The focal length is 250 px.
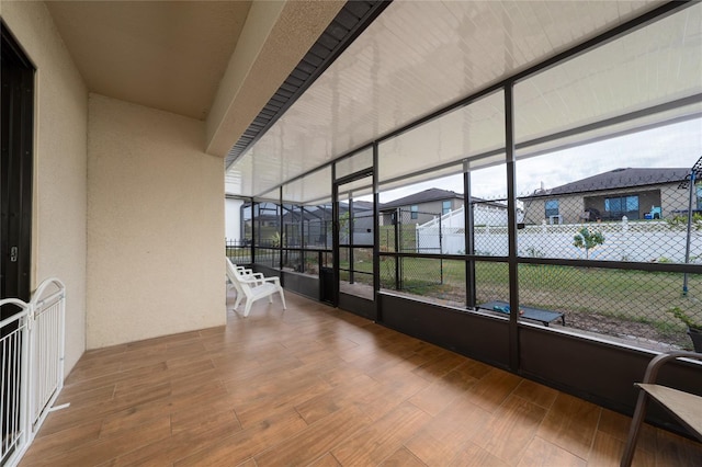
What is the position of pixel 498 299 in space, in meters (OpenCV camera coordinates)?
(1.90, 0.86, 3.21)

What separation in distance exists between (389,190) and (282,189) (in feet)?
10.5

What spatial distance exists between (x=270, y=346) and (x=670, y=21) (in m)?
4.18

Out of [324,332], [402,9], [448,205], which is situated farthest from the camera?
[448,205]

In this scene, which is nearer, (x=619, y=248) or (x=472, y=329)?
(x=619, y=248)

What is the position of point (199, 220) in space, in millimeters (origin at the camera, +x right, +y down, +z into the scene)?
(-2046, -170, 3355)

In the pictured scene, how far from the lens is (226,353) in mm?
2607

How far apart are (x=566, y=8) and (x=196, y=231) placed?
413 cm

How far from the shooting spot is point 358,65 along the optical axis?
212 cm

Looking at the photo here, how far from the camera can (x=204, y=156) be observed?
3.42 m

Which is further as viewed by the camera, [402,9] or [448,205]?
[448,205]

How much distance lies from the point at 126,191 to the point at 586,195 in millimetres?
4815

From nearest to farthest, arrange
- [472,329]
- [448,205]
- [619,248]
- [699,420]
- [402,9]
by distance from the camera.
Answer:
1. [699,420]
2. [402,9]
3. [619,248]
4. [472,329]
5. [448,205]

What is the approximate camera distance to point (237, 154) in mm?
4086

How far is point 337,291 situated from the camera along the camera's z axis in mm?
4402

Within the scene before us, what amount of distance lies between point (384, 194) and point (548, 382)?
2.73m

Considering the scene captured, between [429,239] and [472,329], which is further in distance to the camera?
[429,239]

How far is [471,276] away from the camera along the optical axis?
3.17m

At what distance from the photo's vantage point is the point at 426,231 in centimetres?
370

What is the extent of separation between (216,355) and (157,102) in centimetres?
301

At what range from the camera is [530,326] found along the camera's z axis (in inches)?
83.2

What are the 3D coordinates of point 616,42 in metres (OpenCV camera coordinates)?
(1.96, -1.41, 1.84)

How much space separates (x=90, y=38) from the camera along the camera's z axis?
2.01 m
